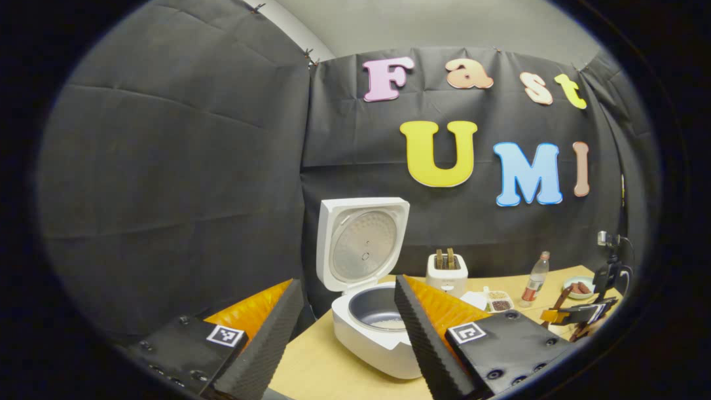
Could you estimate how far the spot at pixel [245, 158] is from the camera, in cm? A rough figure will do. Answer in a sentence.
Measured from the camera, the spot at pixel [245, 158] is 73 cm away.
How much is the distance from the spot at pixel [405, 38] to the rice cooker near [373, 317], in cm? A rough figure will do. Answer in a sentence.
Going straight from the spot at pixel [405, 38] to the rice cooker near [373, 317] covers 323 cm.
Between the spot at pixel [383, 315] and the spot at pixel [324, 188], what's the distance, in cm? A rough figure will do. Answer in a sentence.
A straight line from the spot at pixel [383, 315] to the spot at pixel [324, 188] would be 72 cm long.
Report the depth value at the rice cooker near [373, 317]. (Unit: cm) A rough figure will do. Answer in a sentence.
The rice cooker near [373, 317] lies at roughly 53 cm from the camera.
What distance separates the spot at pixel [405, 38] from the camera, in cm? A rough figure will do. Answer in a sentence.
The scene depth at the spot at pixel [405, 38] is 194 cm.
